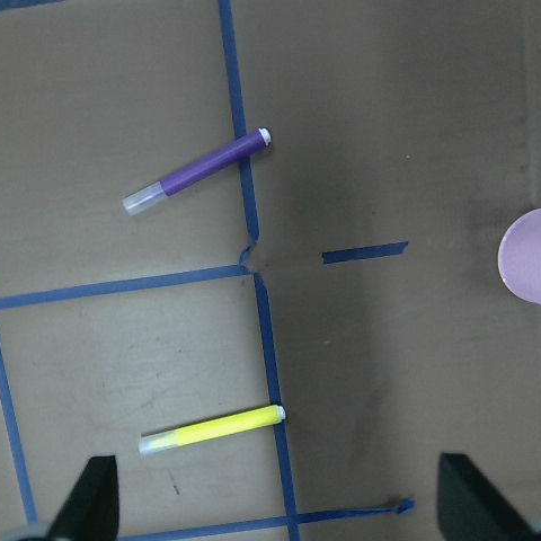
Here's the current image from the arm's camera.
<question>Suppose the photo is turned upside down. Does the purple pen at column 198, row 170 end up nearer the top than the yellow pen at column 212, row 428?</question>
<answer>No.</answer>
<question>Relative to the purple pen at column 198, row 170, does the gripper go toward or away from it when sliding slightly left in the camera's view?</question>
<answer>Toward.</answer>
